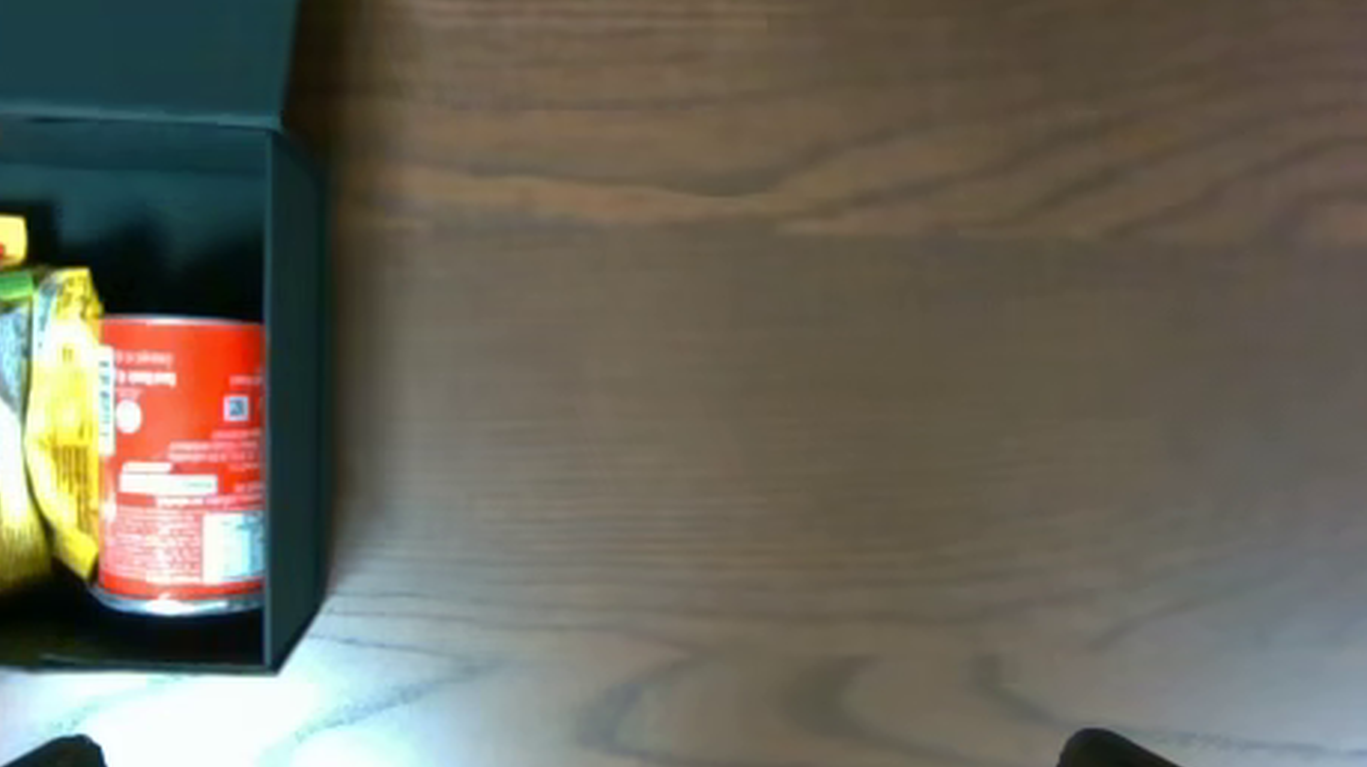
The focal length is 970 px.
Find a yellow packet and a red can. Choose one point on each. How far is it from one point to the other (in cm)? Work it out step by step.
Yellow packet: pixel (61, 401), depth ≈ 34.8 cm
Red can: pixel (180, 365), depth ≈ 32.7 cm
Gap across the image ≈ 5.3 cm
Depth gap = 34.8 - 32.7 = 2.1 cm
Total distance = sqrt(gap across the image^2 + depth gap^2) = sqrt(5.3^2 + 2.1^2) = 5.7 cm
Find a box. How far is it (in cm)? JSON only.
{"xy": [28, 67], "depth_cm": 29.8}
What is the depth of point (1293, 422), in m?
0.421
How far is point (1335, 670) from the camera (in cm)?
43.6
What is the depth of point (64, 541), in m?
0.358
